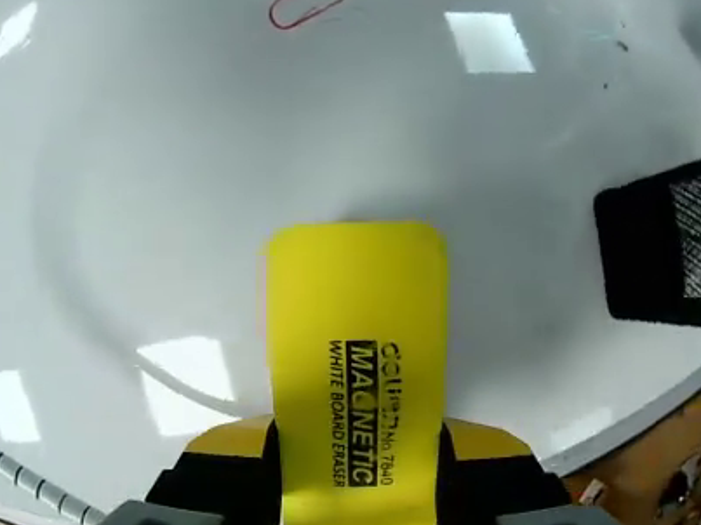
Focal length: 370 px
Depth of the point at 547,402 from the viewer (m)?

0.157 m

How much more distant from the viewpoint is the point at 547,263 than the eraser at 359,362 (m)?

0.072 m

What's the z-distance of the point at 96,7 from the camera (m)?

0.157 m

how much further is the point at 80,178 than the point at 329,259 from the cam
Answer in m.

0.060 m

